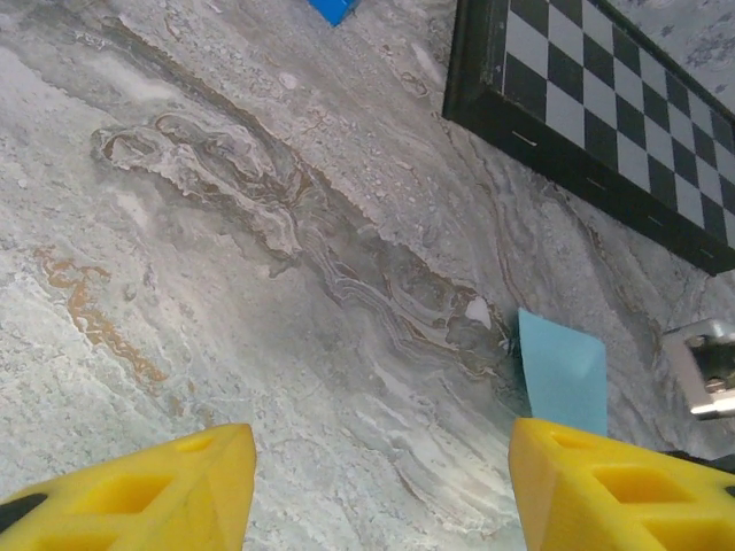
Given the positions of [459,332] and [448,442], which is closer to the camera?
[448,442]

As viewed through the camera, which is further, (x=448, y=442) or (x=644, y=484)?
(x=448, y=442)

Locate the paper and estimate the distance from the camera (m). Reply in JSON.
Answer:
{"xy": [563, 374], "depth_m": 0.310}

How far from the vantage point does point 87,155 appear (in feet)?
0.638

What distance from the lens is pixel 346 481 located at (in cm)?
21.6

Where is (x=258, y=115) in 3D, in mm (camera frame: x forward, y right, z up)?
(242, -61, 87)

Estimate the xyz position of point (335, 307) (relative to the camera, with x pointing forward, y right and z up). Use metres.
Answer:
(0.237, -0.020, -0.016)

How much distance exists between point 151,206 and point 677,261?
17.91 inches

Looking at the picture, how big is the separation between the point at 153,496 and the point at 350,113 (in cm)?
24.5

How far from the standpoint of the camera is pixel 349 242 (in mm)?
251

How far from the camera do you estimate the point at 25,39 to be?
0.194 meters

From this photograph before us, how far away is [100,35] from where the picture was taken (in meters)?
0.210

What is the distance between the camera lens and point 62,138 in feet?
0.628

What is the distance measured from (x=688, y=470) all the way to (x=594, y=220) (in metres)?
0.348

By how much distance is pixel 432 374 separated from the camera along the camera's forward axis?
0.256 m

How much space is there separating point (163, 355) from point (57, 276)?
52mm

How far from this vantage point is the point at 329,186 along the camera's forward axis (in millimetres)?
253

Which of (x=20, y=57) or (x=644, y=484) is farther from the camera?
(x=20, y=57)
